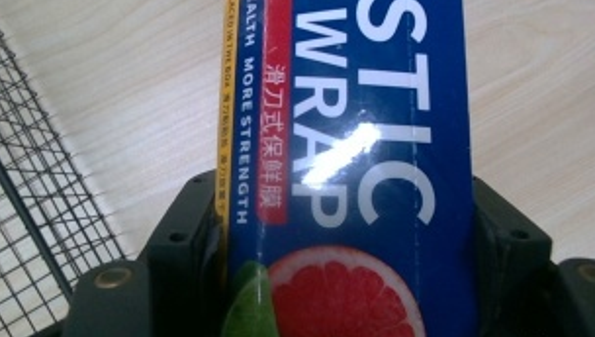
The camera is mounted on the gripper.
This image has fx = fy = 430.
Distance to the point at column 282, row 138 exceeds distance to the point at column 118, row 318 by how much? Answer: by 2.4 cm
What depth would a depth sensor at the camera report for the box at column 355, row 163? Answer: 8.2 cm, roughly.
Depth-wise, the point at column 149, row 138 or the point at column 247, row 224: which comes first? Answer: The point at column 247, row 224 is closer to the camera.
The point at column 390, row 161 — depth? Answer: It's 8.3 cm away.
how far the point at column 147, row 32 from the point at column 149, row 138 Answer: My estimate is 6.1 cm.
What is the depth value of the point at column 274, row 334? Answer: The camera is 7.5 cm from the point at column 274, row 334.
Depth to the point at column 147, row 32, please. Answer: Depth: 24.5 cm.
